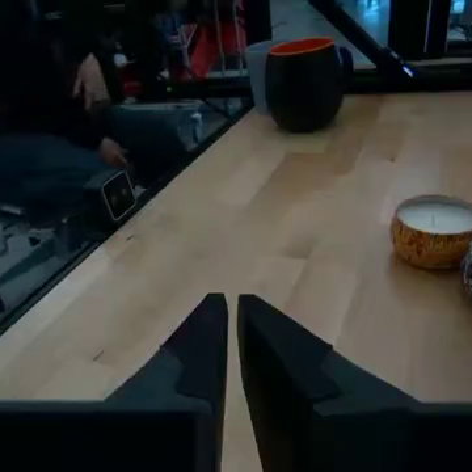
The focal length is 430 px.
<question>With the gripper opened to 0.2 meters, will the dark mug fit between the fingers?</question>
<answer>Yes</answer>
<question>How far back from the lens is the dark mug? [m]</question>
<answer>Estimated at 0.559 meters.</answer>
